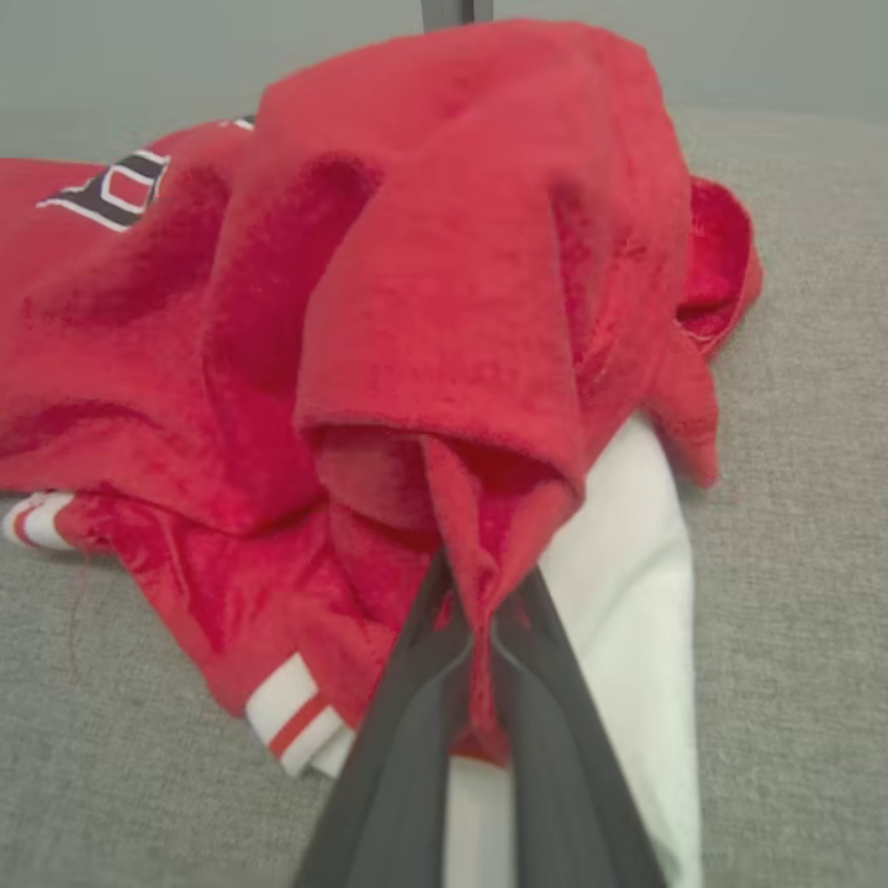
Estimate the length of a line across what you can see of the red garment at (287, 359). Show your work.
Real span ~ 16.0 cm
Edge pixels: (25, 539), (661, 104)
Apparent span = sqrt((661 - 25)**2 + (539 - 104)**2) = 771 px
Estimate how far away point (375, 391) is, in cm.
8.1
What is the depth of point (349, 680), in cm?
10.9
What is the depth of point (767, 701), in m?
0.12
